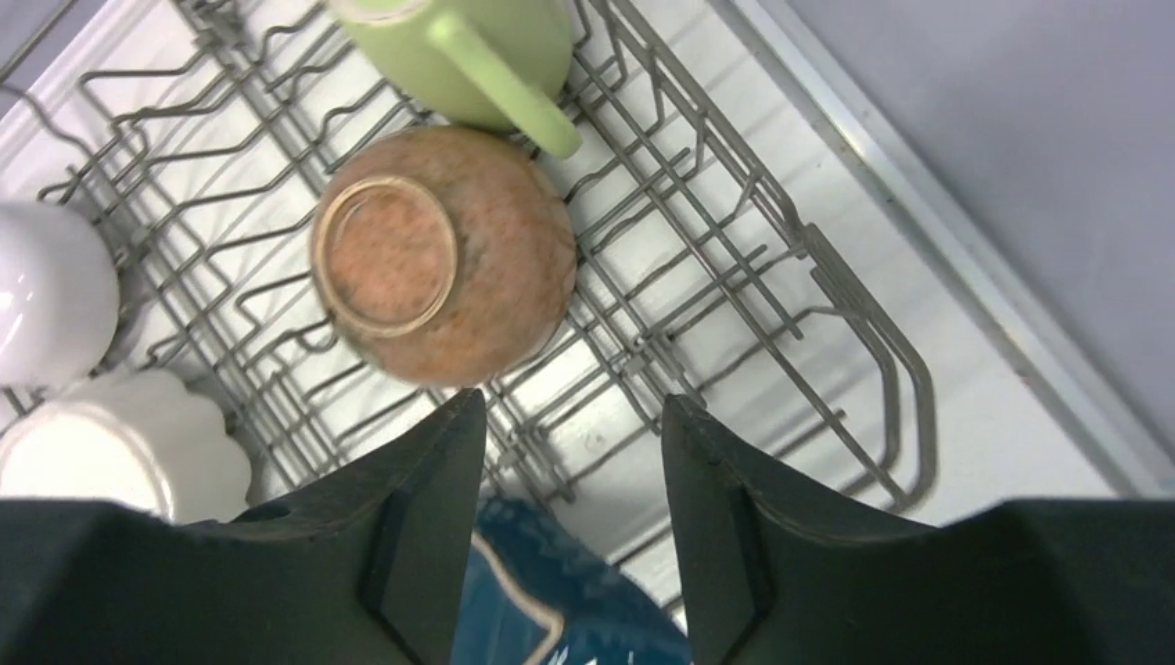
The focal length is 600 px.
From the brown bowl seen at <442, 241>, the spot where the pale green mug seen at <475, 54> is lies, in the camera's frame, 2 centimeters right, 6 centimeters up and 3 centimeters back.
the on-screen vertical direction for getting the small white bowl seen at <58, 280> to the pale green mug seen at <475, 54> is up
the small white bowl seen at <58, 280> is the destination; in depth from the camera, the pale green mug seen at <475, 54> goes farther
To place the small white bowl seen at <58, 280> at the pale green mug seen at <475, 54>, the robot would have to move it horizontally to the right in the image.
